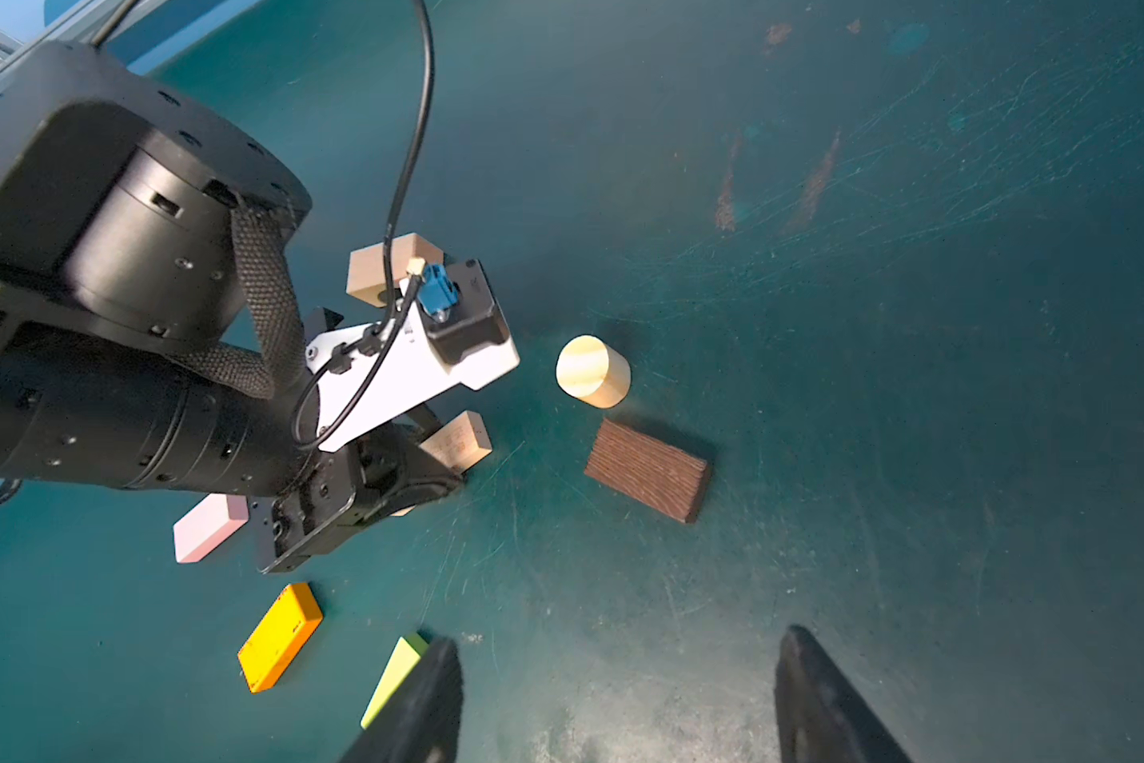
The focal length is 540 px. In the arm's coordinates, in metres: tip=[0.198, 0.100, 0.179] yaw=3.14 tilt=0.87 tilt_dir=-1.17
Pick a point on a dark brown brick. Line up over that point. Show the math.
Dark brown brick: at (647, 470)
Going straight down, the gripper lands at: (758, 586)
Gap right in the image ≈ -0.046 m
Gap up in the image ≈ 0.049 m
Image right, in the arm's axes = (cos(yaw), sin(yaw)) = (cos(3.14), sin(3.14)) = (-1.000, 0.002)
Image up, in the arm's axes = (-sin(yaw), cos(yaw)) = (-0.002, -1.000)
Move = gap right × image right + gap up × image up = -0.046 × (-1.000, 0.002) + 0.049 × (-0.002, -1.000) = (0.046, -0.049) m
Target = tip + move = (0.198, 0.100) + (0.046, -0.049) = (0.244, 0.051) m
Distance to move = √(0.046² + (-0.049)²) = 0.067 m
Already lined up (within 0.02 m)? 0.067 ≥ 0.02, so no
